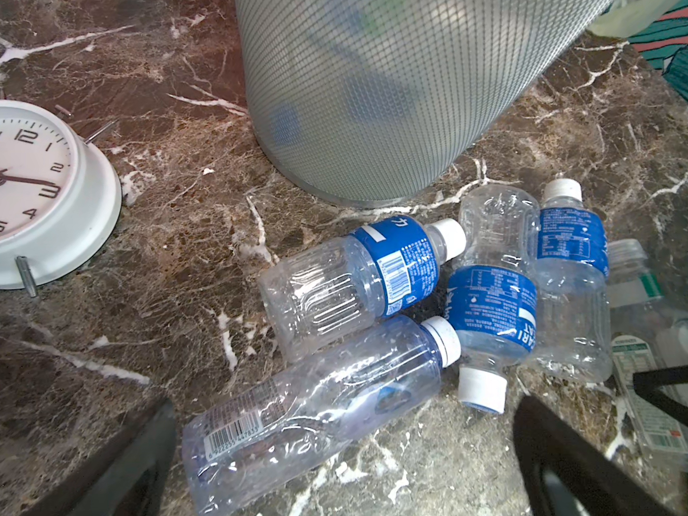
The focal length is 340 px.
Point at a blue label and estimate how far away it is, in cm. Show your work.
Pixel: (492, 296)
Edges: (485, 332), (504, 269)
Size in pixels = √((504 - 485)² + (332 - 269)²) = 66 px
Real size ≈ 4.5 cm
Depth = focal length × real size / size in pixels = 340 × 4.5 / 66 = 23.2 cm
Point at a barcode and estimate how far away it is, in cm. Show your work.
Pixel: (391, 264)
Edges: (389, 254), (401, 298)
Size in pixels = √((401 - 389)² + (298 - 254)²) = 46 px
Real size ≈ 3.0 cm
Depth = focal length × real size / size in pixels = 340 × 3.0 / 46 = 22.2 cm
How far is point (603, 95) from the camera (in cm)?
46.1
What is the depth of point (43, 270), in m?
0.23
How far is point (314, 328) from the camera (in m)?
0.21
